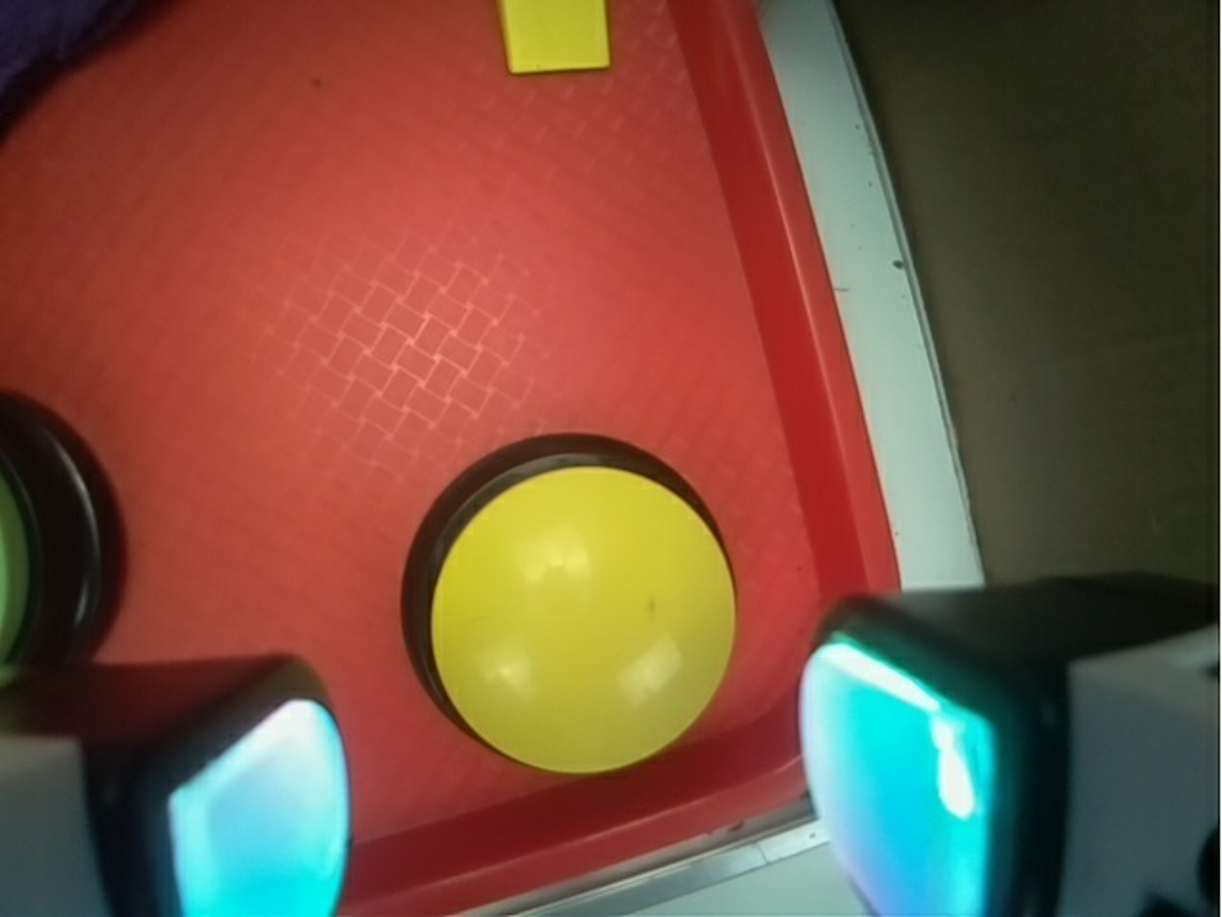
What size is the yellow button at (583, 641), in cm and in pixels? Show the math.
Actual size ≈ 6.9 cm
Opposite edges: (583, 467), (583, 772)
Size in pixels = 772 − 467 = 305 px
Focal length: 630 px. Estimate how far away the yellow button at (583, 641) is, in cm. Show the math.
Depth = focal length × actual size / size in pixels = 630 × 6.9 / 305 = 14.3 cm
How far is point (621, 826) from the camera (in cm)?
16.1
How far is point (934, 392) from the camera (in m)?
0.197
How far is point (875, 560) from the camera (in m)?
0.167
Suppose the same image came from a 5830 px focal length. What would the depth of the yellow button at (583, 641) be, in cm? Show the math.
Depth = focal length × actual size / size in pixels = 5830 × 6.9 / 305 = 131.9 cm
